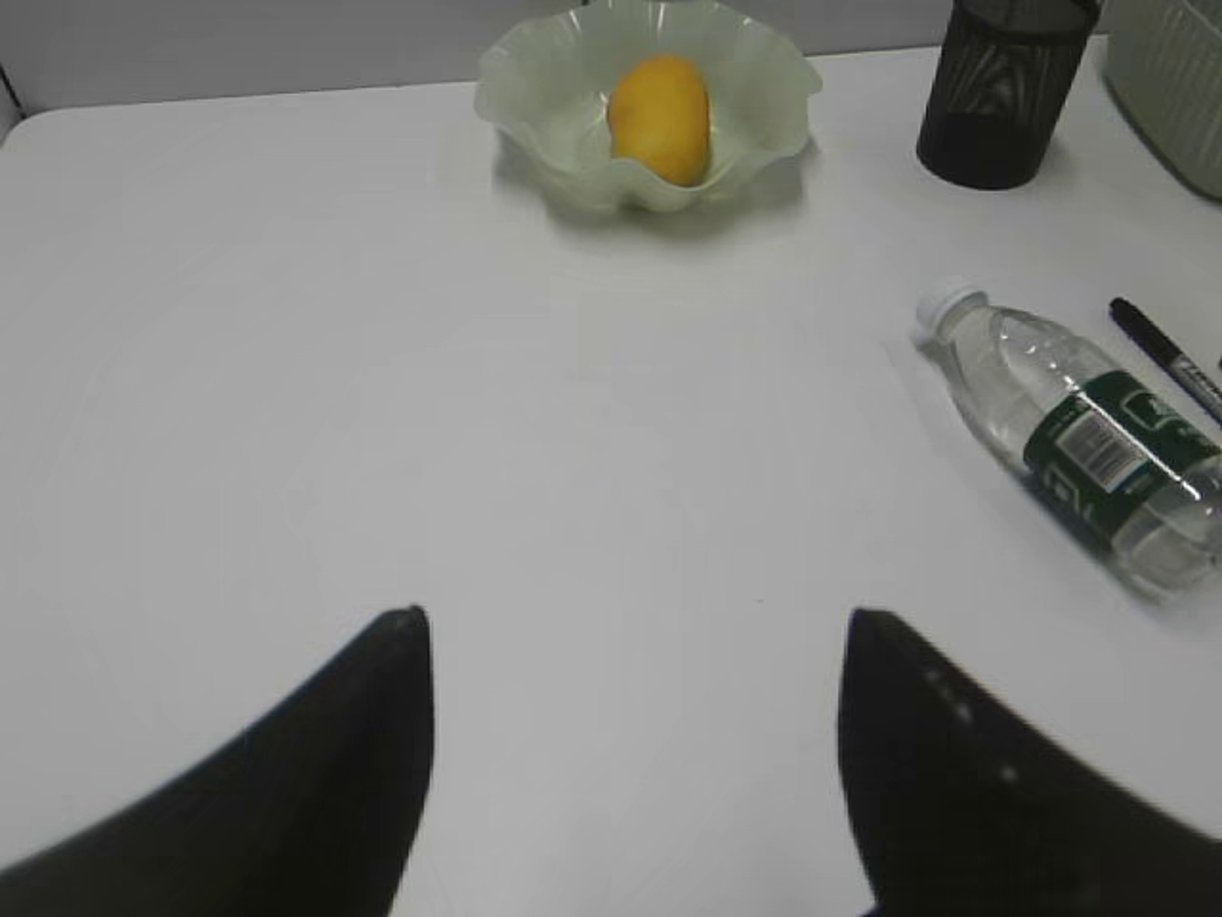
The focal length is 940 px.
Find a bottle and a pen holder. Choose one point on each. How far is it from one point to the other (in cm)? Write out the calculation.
Bottle: pixel (1077, 436), depth: about 40.0 cm
Pen holder: pixel (1005, 94), depth: about 55.3 cm
Offset across the image: about 20.0 cm
Depth offset = 55.3 - 40.0 = 15.3 cm
Straight-line distance = sqrt(offset across the image^2 + depth offset^2) = sqrt(20.0^2 + 15.3^2) = 25.2 cm
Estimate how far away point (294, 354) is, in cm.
49.0
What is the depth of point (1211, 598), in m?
0.397
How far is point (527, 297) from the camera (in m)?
0.522
